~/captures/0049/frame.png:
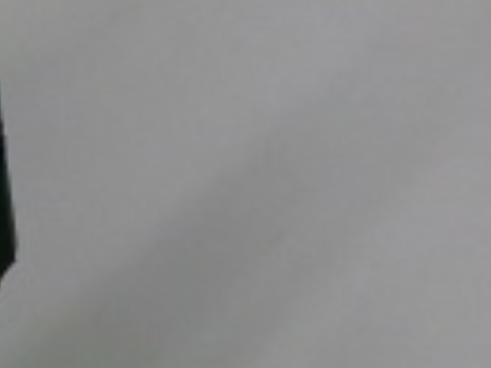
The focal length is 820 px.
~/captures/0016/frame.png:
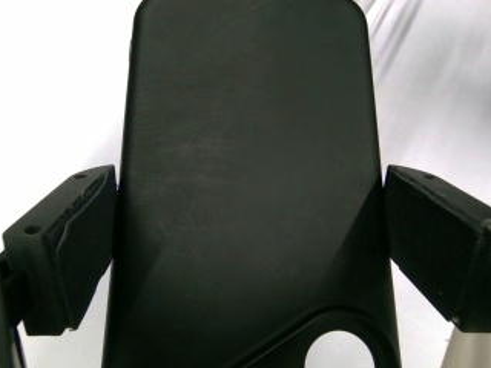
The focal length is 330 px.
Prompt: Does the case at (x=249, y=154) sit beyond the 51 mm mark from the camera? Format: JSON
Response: {"result": true}

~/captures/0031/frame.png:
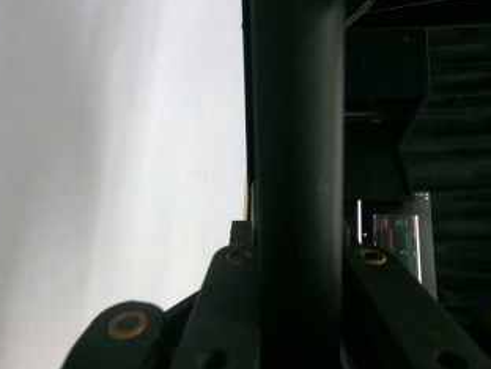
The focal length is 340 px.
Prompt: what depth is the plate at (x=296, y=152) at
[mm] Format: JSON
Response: {"result_mm": 47}

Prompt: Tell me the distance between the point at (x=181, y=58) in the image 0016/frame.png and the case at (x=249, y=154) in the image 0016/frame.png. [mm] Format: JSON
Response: {"result_mm": 34}

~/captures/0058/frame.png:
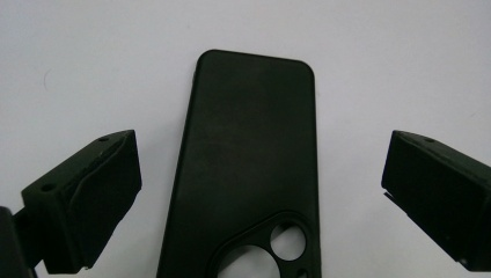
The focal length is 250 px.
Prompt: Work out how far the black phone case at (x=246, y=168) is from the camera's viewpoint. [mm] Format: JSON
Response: {"result_mm": 137}

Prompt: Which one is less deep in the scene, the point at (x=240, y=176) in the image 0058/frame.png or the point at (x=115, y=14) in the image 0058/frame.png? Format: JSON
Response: {"result": "point at (x=240, y=176) in the image 0058/frame.png"}

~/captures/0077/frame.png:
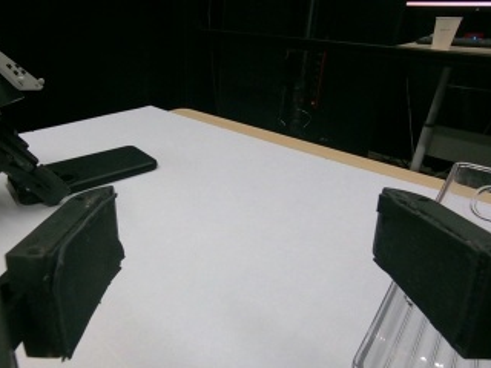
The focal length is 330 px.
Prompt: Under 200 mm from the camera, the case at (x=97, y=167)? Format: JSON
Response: {"result": false}

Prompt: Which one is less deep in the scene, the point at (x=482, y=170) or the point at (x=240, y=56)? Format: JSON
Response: {"result": "point at (x=482, y=170)"}

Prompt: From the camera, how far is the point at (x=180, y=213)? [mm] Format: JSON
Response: {"result_mm": 336}

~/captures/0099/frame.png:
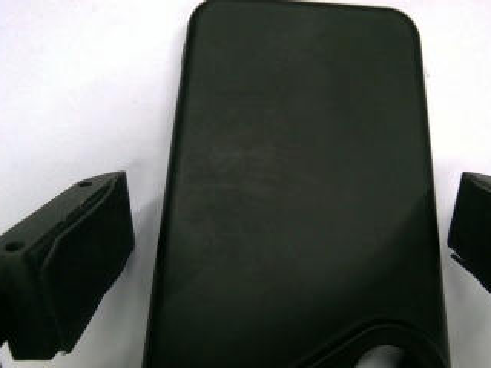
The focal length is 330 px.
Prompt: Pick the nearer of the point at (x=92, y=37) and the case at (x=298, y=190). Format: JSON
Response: {"result": "case at (x=298, y=190)"}

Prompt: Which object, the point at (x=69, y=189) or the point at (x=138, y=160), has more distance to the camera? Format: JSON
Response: {"result": "point at (x=138, y=160)"}

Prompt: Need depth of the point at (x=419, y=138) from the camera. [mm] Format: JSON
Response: {"result_mm": 97}

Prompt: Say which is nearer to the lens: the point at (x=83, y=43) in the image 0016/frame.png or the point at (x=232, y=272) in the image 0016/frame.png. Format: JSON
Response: {"result": "point at (x=232, y=272) in the image 0016/frame.png"}

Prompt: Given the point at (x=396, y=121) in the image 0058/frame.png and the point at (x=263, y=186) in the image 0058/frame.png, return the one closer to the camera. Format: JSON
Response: {"result": "point at (x=263, y=186) in the image 0058/frame.png"}

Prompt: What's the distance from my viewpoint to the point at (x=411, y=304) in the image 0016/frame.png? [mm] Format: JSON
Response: {"result_mm": 216}

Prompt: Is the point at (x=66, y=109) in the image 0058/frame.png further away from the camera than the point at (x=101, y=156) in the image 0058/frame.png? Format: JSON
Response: {"result": true}

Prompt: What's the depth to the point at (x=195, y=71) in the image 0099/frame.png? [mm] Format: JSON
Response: {"result_mm": 105}

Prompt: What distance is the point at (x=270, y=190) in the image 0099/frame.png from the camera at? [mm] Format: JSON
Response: {"result_mm": 94}

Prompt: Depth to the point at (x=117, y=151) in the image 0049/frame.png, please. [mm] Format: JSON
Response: {"result_mm": 235}

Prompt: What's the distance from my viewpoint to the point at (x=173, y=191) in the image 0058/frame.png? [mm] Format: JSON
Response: {"result_mm": 130}

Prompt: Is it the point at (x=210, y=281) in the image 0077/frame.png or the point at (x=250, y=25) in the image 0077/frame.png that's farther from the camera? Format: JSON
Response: {"result": "point at (x=250, y=25) in the image 0077/frame.png"}

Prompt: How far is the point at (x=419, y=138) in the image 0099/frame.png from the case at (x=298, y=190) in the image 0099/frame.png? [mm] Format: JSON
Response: {"result_mm": 41}

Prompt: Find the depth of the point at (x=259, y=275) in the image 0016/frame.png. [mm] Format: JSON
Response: {"result_mm": 84}

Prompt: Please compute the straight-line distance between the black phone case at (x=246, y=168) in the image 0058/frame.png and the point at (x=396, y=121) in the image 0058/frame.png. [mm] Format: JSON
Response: {"result_mm": 112}

